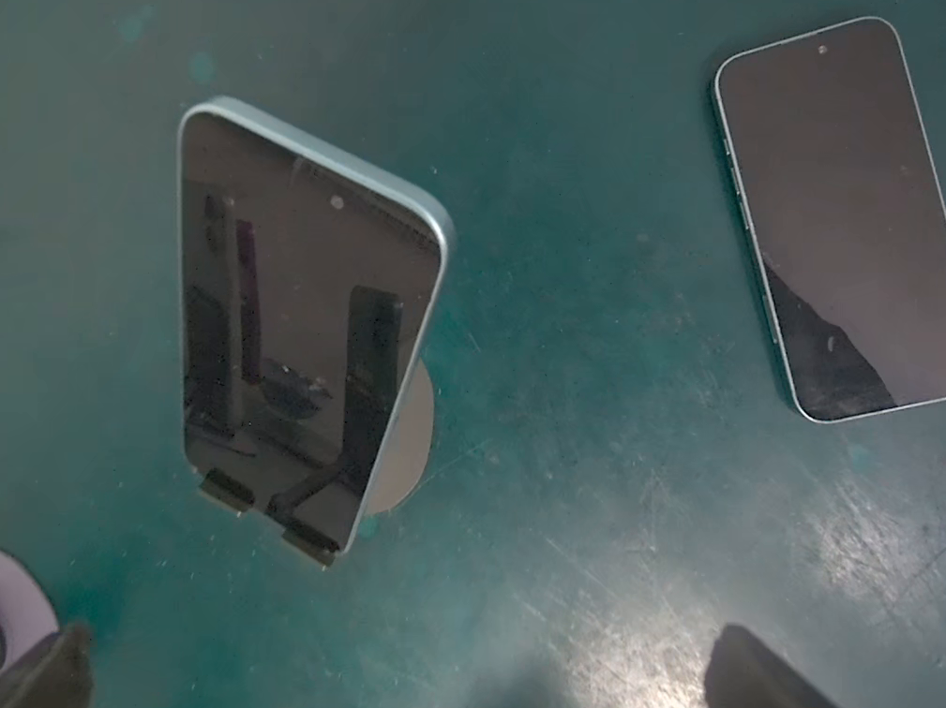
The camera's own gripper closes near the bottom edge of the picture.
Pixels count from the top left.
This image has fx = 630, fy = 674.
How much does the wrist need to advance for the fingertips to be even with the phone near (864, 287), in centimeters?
17.4cm.

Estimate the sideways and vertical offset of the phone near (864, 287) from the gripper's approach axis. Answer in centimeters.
19.2cm right, then 2.0cm down.

